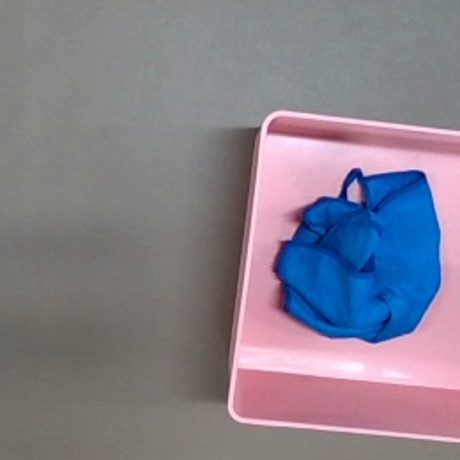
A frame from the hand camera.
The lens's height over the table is 0.612 m.
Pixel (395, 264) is 0.026 m above the table.
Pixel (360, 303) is 0.040 m above the table.
